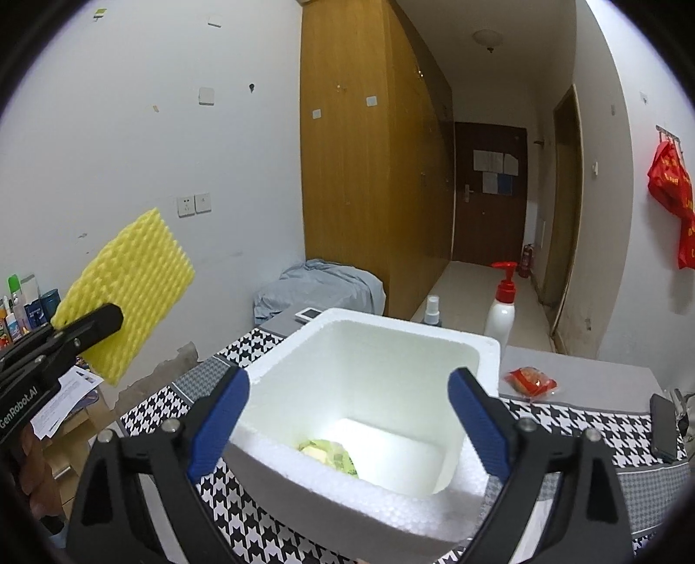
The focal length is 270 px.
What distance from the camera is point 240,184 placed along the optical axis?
117.4cm

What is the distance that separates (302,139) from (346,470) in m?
1.705

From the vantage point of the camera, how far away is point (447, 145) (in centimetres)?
265.3

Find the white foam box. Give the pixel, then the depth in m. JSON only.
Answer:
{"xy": [478, 343], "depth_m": 0.205}

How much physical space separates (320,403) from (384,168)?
1.308 m

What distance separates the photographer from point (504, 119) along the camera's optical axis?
100.66 inches

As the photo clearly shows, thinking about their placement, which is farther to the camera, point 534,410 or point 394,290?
point 394,290

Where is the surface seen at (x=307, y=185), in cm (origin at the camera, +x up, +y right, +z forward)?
(69.2, -25.2, 155.5)

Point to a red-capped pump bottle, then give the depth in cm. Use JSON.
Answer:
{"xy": [500, 310], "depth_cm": 30.9}

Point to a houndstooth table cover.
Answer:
(587,430)

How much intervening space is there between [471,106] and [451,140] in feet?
2.319

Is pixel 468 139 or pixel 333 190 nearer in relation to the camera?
pixel 333 190

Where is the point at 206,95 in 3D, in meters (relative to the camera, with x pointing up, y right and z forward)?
(0.924, -0.651, 0.836)

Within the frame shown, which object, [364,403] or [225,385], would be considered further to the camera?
[364,403]

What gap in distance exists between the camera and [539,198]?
2655mm

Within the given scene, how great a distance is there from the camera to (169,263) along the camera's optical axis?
158 mm

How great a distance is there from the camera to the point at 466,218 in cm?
340.5

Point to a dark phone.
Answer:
(663, 427)

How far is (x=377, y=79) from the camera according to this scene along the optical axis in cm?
108.6

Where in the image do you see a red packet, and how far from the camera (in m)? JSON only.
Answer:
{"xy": [530, 382], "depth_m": 0.328}

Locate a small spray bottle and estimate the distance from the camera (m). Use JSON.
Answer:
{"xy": [433, 310], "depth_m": 0.385}

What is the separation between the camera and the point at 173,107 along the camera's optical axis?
2.389 ft

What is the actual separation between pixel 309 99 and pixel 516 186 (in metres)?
2.974
